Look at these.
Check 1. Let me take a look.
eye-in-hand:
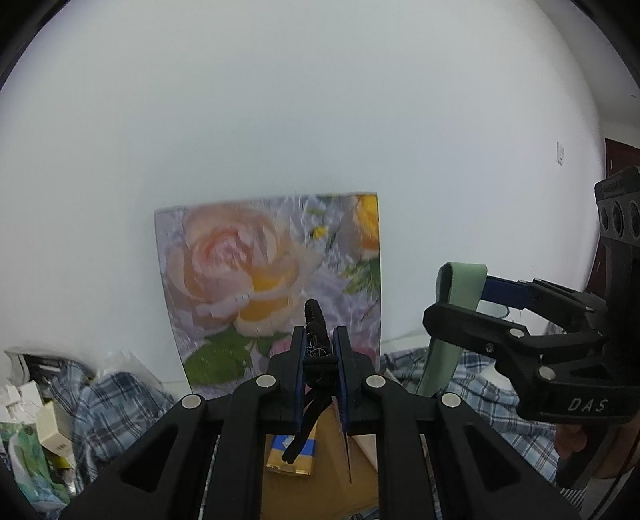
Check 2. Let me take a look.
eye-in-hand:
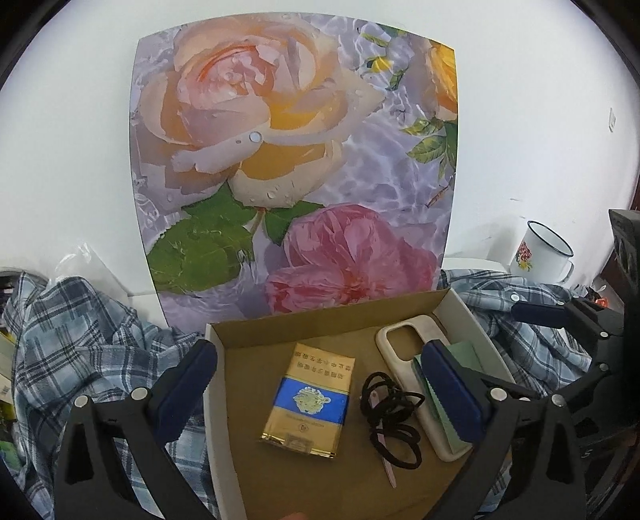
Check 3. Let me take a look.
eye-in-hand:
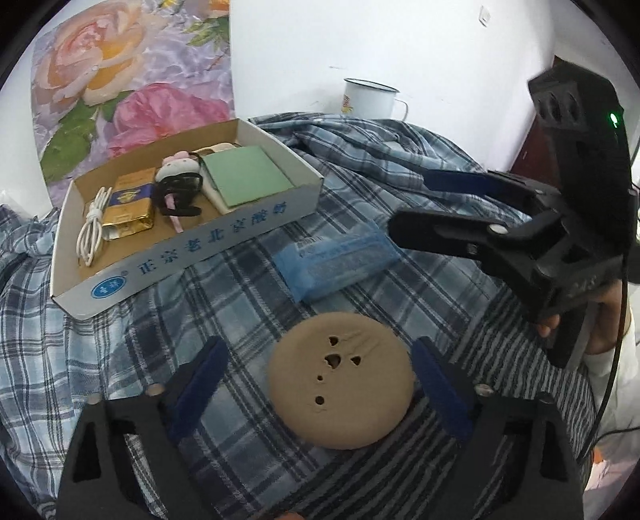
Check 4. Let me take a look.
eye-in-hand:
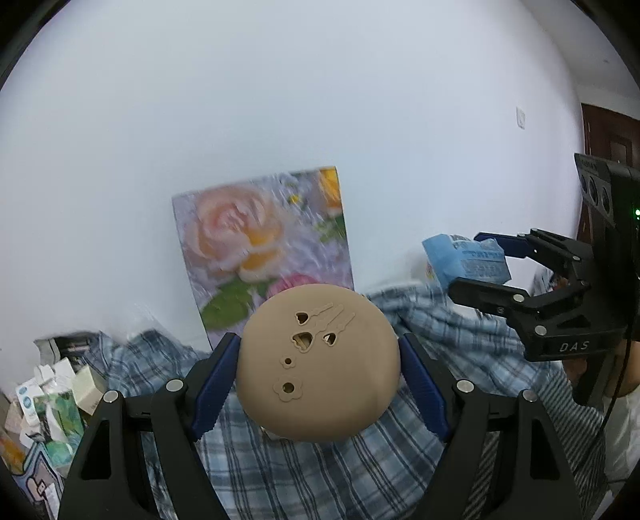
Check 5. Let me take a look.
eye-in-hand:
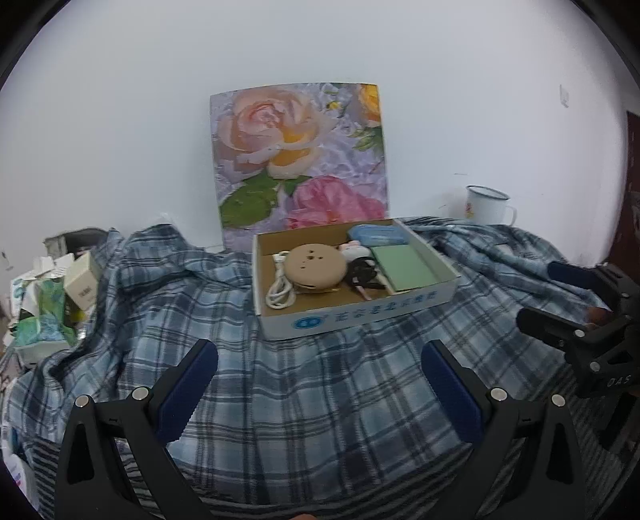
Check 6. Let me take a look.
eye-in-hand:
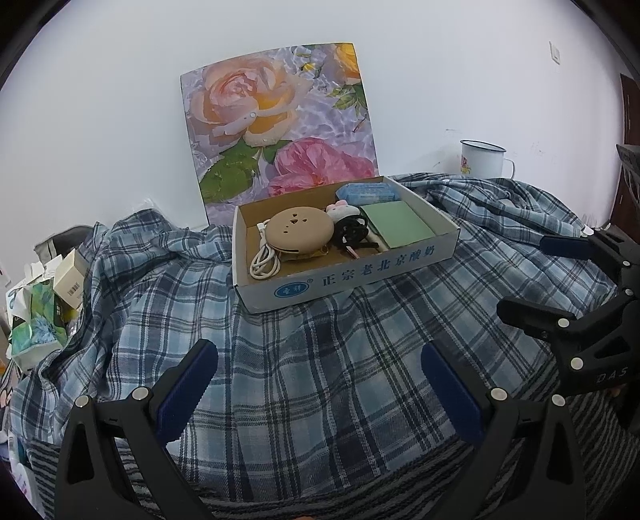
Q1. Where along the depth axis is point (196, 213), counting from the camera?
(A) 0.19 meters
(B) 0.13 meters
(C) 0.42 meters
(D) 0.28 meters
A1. (C)

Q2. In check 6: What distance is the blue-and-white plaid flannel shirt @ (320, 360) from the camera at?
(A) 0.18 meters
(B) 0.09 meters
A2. (A)

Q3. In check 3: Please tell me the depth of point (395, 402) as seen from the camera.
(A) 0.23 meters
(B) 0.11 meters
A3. (B)

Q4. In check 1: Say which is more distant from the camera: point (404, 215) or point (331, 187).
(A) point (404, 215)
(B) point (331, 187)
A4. (A)

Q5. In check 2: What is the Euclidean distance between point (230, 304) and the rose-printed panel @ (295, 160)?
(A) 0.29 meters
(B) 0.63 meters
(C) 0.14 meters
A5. (C)

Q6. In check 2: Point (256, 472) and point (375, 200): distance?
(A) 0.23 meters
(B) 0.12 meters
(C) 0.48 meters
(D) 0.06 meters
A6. (A)

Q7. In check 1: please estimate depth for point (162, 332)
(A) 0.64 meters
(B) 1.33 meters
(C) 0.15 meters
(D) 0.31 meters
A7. (D)

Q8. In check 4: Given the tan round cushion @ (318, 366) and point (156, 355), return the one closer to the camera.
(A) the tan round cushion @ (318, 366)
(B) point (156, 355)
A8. (A)

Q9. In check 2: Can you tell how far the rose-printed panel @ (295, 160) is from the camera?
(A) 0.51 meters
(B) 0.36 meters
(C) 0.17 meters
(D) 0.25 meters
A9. (C)

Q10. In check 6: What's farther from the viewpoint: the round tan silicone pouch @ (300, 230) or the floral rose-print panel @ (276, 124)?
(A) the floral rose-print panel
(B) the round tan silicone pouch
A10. (A)

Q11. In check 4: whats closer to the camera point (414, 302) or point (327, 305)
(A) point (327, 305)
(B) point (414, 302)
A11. (A)

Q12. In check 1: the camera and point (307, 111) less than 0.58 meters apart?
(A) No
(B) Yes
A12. (B)

